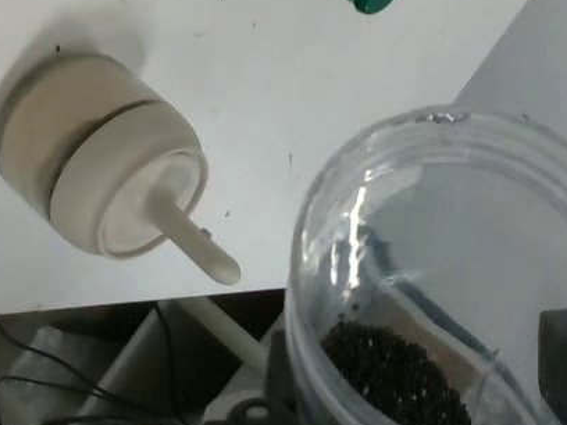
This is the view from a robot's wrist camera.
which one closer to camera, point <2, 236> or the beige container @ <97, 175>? the beige container @ <97, 175>
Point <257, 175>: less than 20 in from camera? no
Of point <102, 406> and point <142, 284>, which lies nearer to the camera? point <142, 284>
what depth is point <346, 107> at roughly 27.6 in
